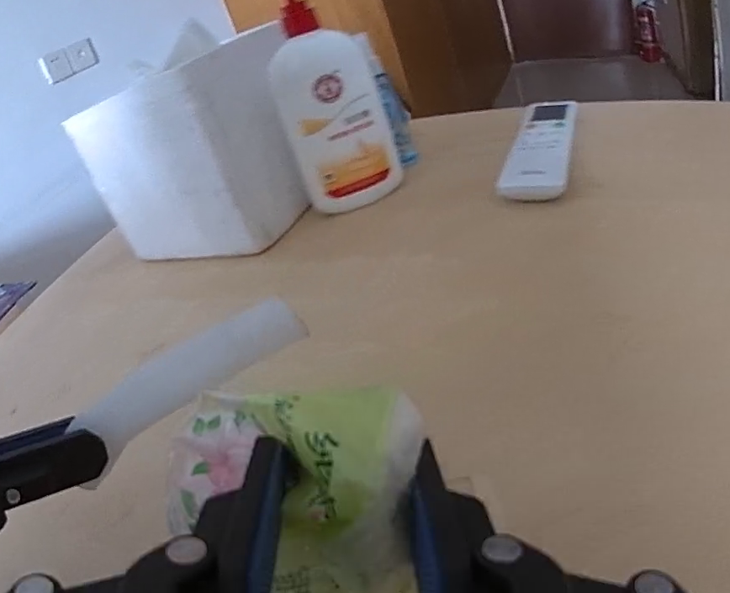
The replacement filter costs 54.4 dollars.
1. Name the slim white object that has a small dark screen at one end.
It is a remote control.
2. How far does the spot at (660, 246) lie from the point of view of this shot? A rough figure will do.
27 centimeters
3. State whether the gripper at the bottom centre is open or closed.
It is partly open, with its fingers on either side of a plastic package.
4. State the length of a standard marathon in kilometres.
About 42.2 kilometres
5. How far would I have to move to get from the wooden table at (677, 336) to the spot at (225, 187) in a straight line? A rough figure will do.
31 centimeters
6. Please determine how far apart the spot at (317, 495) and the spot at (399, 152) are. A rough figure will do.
36 centimeters
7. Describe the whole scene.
A light wooden table holds a white box-like object, a white bottle with a red top, a blue-tinted bottle behind it and a white remote control. In the foreground, black gripper fingers are around a green and white plastic package with a pink flower design, and another black gripper or tool at the left holds a whitish strip or tube. A doorway and a red fire extinguisher are visible in the background.
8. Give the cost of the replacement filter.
54.4 dollars
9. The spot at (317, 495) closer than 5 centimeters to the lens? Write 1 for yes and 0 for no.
0
